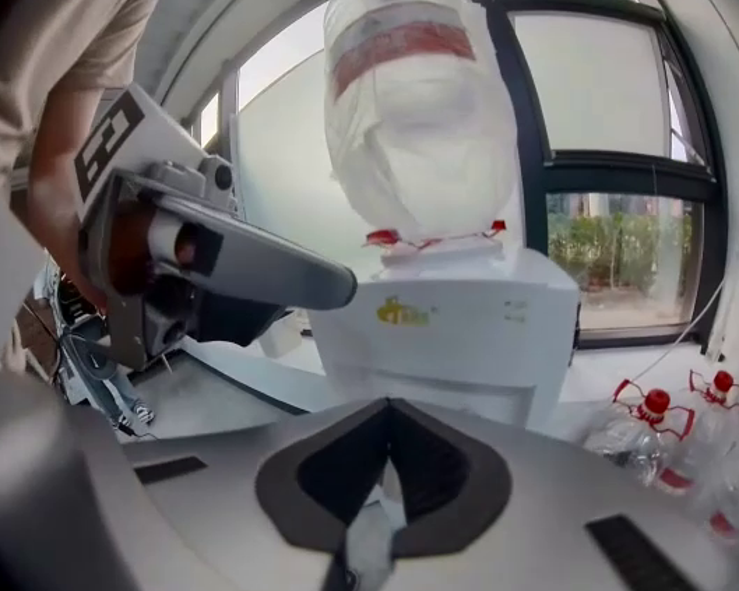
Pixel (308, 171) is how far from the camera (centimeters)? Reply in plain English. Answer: Along the camera's viewing axis, pixel (308, 171) is 99.8 cm out.
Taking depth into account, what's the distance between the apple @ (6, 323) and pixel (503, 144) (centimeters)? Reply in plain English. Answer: The camera can't see the apple from here.
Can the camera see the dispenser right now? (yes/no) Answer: yes
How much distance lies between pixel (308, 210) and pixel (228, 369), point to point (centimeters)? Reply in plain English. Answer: Straight-line distance, pixel (308, 210) to pixel (228, 369): 138.5 cm.
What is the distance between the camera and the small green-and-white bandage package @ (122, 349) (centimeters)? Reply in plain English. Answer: I'd need a view that shows the small green-and-white bandage package, and this one doesn't.
